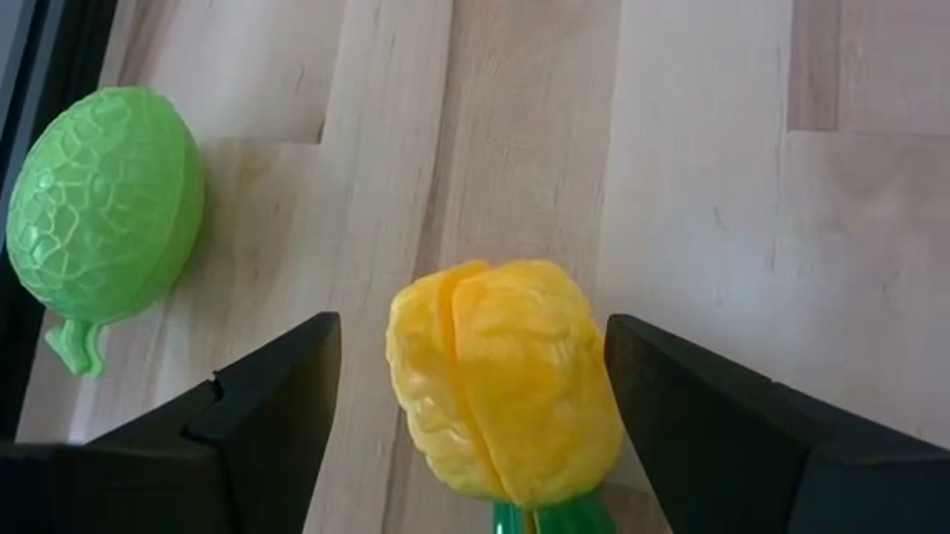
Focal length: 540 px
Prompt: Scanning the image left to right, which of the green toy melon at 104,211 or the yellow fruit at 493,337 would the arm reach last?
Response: the yellow fruit

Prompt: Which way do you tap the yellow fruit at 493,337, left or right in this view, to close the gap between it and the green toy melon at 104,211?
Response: left

